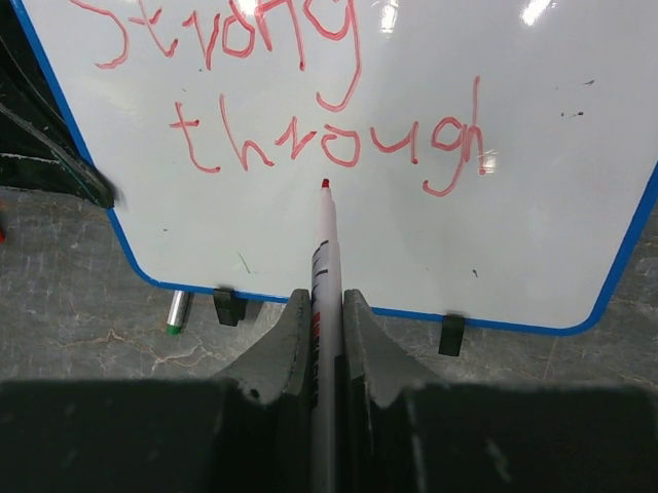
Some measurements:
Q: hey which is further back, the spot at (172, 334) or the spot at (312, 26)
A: the spot at (172, 334)
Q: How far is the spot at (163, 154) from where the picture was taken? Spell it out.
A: twenty-four centimetres
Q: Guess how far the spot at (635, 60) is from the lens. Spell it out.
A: sixteen centimetres
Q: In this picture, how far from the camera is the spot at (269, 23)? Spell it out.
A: nineteen centimetres
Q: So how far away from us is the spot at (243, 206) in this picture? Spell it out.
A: twenty-five centimetres
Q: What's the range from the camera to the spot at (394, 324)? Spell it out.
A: thirty centimetres
